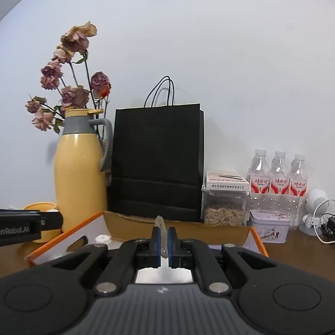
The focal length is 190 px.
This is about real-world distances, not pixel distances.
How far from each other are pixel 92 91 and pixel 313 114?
0.65 meters

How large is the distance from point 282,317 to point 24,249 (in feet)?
1.55

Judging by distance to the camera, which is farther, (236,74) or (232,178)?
(236,74)

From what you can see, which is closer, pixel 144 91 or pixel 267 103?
pixel 267 103

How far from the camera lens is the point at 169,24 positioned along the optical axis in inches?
21.64

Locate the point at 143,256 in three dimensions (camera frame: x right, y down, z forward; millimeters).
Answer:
(-12, 43, 86)

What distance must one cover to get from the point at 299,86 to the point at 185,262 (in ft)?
2.06

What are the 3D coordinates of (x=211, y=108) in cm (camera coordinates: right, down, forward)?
(13.1, -18.0, 54.8)

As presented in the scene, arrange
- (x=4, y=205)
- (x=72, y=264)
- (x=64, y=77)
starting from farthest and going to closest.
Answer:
(x=4, y=205) → (x=64, y=77) → (x=72, y=264)

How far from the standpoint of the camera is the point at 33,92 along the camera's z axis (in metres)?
0.78

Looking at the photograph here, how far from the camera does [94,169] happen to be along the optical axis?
426 millimetres

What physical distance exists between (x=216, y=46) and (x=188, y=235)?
56.5 cm

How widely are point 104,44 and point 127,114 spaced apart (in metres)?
0.39

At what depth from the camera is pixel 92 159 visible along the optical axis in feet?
1.39

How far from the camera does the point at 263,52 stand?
0.48 meters

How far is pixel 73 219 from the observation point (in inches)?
16.01

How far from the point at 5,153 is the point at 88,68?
815mm

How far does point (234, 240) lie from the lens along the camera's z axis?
346 mm

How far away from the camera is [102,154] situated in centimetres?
45.8

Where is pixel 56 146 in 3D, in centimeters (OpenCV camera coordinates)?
(-48.7, -10.3, 74.3)

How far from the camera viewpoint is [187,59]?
21.65 inches

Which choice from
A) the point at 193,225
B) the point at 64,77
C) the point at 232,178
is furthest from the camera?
the point at 64,77

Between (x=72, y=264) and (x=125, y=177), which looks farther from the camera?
(x=125, y=177)
